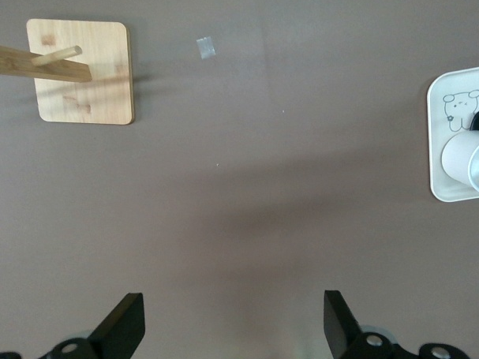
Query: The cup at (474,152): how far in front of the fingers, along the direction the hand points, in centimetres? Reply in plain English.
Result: The gripper's remaining advance to be level with the cup at (474,152) is 28.2 centimetres.
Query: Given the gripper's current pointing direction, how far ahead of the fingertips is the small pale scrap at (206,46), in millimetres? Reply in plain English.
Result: For the fingertips to be even with the small pale scrap at (206,46), the arm must advance 351 millimetres.
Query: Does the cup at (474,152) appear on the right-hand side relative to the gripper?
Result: Yes.
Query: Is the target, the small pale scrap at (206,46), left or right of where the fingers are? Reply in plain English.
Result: To reach the small pale scrap at (206,46), the hand has to go left.
